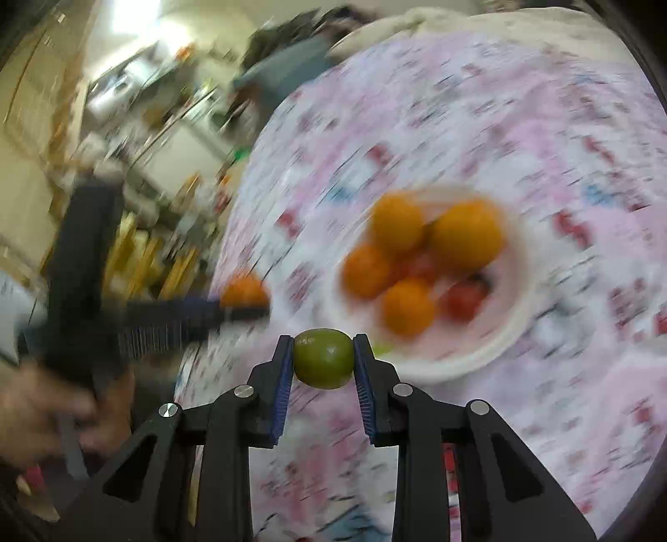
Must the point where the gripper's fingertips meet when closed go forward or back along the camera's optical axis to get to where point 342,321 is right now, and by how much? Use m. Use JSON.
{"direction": "forward", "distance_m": 0.087}

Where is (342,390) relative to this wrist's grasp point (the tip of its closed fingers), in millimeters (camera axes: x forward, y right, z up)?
(75, 15, -59)

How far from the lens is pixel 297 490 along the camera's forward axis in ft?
0.508

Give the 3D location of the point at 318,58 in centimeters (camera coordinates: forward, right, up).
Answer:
(53.8, -1.2, 62.9)

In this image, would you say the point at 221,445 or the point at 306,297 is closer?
the point at 221,445

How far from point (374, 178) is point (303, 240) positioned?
0.121 meters

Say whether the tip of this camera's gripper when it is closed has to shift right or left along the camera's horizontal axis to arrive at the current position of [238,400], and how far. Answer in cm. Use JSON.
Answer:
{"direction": "left", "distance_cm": 2.8}

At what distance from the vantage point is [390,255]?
219 millimetres

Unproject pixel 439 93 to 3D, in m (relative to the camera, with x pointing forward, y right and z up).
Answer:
(0.314, 0.194, 0.308)

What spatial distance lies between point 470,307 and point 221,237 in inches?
65.71

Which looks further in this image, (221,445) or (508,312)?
(508,312)

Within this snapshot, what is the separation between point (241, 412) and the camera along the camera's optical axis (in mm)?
69

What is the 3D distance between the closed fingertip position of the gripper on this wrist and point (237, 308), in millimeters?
65

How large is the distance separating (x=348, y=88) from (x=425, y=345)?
0.511 metres

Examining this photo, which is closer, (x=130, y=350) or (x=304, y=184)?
(x=130, y=350)

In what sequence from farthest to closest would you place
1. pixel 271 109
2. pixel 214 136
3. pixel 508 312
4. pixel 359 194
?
pixel 214 136
pixel 271 109
pixel 359 194
pixel 508 312

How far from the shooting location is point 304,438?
0.618ft

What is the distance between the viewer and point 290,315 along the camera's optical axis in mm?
269

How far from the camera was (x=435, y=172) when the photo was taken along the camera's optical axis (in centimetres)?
25.9

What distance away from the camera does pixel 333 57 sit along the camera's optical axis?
57.6 cm

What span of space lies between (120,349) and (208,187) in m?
2.018

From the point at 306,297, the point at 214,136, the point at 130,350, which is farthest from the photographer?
the point at 214,136

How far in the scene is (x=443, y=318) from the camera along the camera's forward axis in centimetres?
18.9

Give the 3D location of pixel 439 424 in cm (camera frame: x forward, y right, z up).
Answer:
(5.9, 3.3, -4.2)

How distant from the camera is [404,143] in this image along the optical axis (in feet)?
1.025

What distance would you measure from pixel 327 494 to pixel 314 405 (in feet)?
0.269

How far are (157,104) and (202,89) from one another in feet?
1.770
